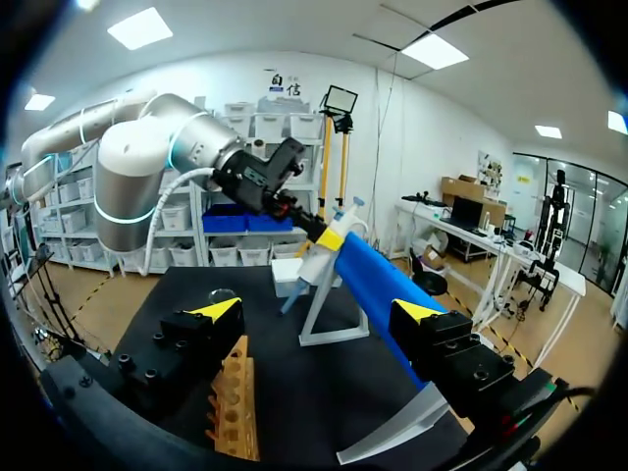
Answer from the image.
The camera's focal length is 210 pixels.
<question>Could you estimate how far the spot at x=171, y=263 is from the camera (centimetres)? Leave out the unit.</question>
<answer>183.4</answer>
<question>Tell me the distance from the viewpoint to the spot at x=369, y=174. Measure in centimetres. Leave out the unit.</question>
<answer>253.2</answer>
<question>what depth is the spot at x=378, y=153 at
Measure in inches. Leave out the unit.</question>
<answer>96.0</answer>
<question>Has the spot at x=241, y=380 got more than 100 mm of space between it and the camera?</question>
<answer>Yes</answer>
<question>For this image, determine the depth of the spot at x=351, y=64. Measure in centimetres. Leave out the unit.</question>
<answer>203.0</answer>
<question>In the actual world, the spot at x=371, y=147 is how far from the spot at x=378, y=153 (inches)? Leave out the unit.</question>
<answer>4.5</answer>
